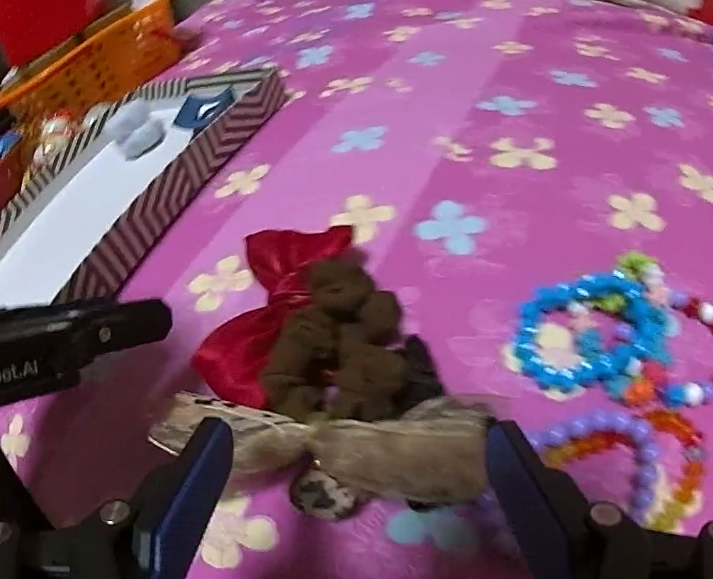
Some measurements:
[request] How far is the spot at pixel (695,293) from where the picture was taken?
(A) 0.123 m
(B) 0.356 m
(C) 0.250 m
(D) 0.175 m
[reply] (D) 0.175 m
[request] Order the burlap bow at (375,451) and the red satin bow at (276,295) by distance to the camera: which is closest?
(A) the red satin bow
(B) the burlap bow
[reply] (B) the burlap bow
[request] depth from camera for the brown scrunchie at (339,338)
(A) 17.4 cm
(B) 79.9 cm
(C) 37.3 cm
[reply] (A) 17.4 cm
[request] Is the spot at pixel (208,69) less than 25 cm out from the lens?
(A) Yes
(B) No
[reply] (B) No
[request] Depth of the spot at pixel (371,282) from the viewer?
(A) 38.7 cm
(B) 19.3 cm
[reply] (B) 19.3 cm
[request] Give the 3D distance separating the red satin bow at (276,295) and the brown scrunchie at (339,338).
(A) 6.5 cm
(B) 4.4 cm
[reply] (B) 4.4 cm
